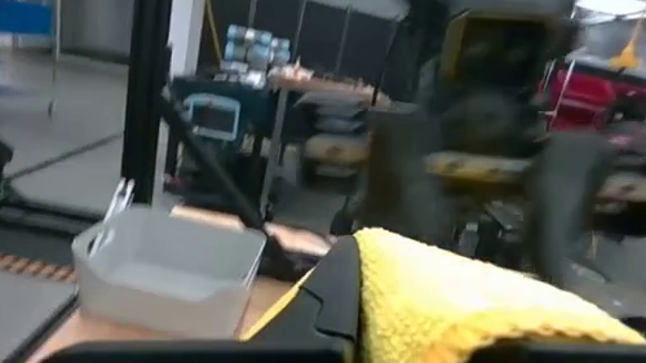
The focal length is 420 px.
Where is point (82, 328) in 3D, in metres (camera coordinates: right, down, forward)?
(-0.252, 0.154, 0.434)

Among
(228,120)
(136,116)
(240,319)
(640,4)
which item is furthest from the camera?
(640,4)

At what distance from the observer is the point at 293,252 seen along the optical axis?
0.631 metres

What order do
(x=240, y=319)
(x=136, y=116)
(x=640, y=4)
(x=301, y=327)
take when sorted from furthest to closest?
(x=640, y=4)
(x=136, y=116)
(x=240, y=319)
(x=301, y=327)

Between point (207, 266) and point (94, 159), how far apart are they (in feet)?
9.735

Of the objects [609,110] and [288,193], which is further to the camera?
[609,110]

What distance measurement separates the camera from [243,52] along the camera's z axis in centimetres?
248.3

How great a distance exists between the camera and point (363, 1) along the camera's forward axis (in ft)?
12.362

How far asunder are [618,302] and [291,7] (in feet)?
10.780

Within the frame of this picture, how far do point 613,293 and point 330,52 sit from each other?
109.77 inches

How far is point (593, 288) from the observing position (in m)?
2.775

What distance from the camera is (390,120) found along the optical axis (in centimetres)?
20.2

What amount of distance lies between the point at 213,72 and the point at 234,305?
2342mm

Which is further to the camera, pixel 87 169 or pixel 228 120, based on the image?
pixel 87 169

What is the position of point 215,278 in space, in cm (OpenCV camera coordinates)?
(-14.3, 12.8, 55.4)

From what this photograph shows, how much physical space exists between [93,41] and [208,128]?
2.498 meters

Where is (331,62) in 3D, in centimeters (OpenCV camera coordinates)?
(7.3, -104.3, 368.1)

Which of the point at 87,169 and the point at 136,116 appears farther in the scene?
the point at 87,169

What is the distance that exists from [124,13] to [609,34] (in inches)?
180.29

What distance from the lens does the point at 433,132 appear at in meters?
0.206

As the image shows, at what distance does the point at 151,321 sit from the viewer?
0.443 metres

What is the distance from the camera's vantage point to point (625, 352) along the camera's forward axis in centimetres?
3.6

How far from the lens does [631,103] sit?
3.777 metres
